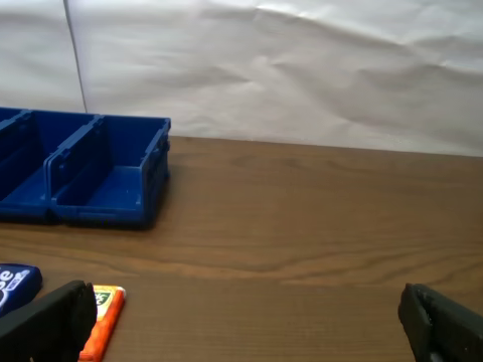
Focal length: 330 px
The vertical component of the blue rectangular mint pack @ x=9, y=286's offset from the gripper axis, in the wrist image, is 13 centimeters down.
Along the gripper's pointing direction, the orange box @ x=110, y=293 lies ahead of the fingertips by 13 centimeters.
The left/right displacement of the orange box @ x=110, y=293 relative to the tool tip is 12 centimeters left.
